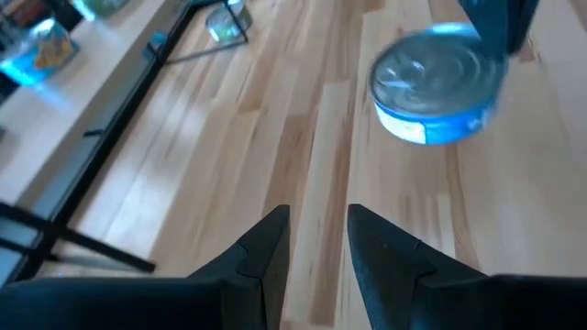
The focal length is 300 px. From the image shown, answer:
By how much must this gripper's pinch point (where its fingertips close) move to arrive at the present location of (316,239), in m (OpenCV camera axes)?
(0.009, 0.047, 0.161)

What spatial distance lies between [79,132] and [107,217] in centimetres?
18.7

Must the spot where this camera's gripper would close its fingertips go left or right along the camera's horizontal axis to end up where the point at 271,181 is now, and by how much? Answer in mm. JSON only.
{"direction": "left", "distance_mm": 36}

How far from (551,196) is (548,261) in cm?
5.1

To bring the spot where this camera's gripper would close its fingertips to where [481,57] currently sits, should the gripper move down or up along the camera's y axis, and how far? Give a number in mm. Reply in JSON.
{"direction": "up", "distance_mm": 88}

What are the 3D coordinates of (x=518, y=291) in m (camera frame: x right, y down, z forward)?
(0.027, 0.015, 0.036)

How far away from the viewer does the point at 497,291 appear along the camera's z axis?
1.55 inches

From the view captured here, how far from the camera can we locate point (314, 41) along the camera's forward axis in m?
0.45

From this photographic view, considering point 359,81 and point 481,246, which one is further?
point 359,81

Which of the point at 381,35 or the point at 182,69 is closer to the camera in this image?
the point at 381,35

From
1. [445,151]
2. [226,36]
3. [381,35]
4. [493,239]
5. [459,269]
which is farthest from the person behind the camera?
[226,36]

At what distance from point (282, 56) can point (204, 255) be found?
313mm

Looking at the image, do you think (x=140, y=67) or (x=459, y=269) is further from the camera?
(x=140, y=67)

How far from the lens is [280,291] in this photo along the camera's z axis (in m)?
0.08

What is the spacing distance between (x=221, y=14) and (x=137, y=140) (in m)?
0.28

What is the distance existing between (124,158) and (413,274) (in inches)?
19.86

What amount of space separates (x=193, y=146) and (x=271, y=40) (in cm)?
22.6

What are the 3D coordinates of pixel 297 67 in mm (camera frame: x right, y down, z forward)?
(3, -145, 430)

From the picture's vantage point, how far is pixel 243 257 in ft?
0.22

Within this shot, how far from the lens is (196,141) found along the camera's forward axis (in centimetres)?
42.1

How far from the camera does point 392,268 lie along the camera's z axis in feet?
0.23

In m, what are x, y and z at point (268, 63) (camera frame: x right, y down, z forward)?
(-0.042, -0.162, 0.463)

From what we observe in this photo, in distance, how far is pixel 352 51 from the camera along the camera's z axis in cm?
40.2

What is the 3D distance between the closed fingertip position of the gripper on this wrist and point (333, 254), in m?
0.16

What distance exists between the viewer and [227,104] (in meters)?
0.44

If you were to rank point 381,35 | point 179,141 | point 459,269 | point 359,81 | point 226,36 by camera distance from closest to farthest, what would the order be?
point 459,269 → point 359,81 → point 381,35 → point 179,141 → point 226,36

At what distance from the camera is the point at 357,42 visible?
1.340ft
